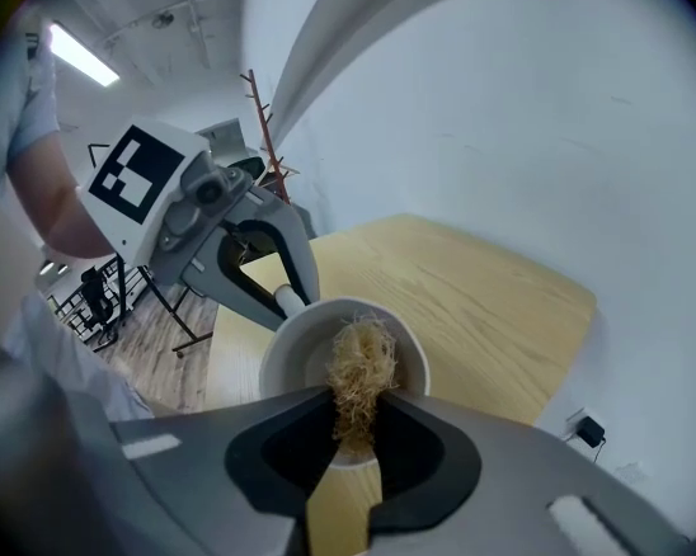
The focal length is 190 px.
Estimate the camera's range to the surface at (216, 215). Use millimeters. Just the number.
131
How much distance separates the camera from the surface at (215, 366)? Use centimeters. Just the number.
23.7
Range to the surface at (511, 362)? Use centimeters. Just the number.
16.9
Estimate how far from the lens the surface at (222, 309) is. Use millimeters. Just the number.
350
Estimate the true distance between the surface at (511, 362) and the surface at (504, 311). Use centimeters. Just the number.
8.6
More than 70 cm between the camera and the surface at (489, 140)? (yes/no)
no
